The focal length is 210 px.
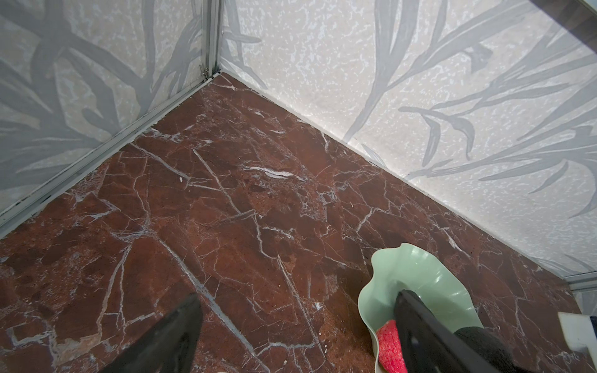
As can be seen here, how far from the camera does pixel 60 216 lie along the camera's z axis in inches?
9.99

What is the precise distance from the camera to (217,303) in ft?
0.88

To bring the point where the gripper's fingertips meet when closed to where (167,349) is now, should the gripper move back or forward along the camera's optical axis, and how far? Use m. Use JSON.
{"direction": "back", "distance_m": 0.022}

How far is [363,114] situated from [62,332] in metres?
0.58

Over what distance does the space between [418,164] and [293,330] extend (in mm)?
487

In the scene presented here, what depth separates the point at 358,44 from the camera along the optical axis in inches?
16.63

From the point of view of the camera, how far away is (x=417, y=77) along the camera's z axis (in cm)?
43.0

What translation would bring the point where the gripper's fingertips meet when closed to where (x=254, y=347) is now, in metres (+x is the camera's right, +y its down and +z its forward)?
(-0.053, 0.138, 0.166)

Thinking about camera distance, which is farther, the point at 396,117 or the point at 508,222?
the point at 508,222

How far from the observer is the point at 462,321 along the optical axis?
1.131 feet

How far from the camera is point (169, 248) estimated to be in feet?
0.92

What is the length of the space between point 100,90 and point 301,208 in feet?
1.19

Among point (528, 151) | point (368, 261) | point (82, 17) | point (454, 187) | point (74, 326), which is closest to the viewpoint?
point (74, 326)

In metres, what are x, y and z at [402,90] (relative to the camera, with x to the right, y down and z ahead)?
(0.229, -0.192, 0.454)

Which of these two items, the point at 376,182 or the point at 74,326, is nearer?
the point at 74,326

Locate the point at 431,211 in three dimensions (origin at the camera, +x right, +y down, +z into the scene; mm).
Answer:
(345, 62, 537)

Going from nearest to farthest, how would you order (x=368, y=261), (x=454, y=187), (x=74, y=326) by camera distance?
(x=74, y=326)
(x=368, y=261)
(x=454, y=187)

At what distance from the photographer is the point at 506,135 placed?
44.9 centimetres

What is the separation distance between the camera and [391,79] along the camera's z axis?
0.45 meters

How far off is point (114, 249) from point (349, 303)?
1.089ft

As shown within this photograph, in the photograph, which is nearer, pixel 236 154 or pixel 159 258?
pixel 159 258

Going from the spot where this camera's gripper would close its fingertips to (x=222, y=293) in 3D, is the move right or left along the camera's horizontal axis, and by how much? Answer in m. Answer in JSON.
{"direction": "left", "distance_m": 0.099}

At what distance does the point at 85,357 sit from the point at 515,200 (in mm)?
854

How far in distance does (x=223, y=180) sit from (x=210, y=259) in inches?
4.93

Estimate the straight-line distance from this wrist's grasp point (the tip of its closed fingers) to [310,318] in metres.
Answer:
0.24

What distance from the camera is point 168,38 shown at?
39.3 centimetres

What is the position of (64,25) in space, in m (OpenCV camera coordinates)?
(-0.275, -0.176, 0.246)
